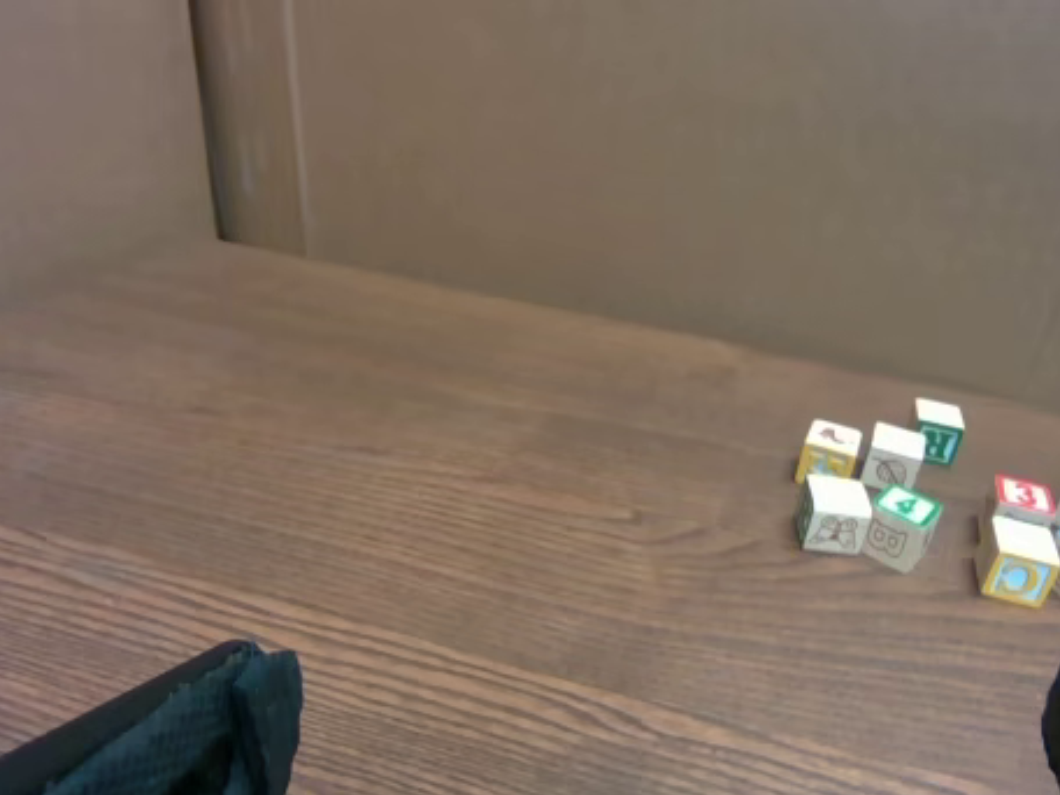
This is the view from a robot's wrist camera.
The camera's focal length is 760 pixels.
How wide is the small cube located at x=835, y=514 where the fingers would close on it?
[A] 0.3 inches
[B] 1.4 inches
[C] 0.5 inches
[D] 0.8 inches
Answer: B
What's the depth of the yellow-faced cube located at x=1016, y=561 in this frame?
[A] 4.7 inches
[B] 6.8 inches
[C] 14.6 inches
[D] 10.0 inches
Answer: C
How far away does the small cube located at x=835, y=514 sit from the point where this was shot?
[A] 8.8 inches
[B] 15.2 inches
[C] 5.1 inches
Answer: B
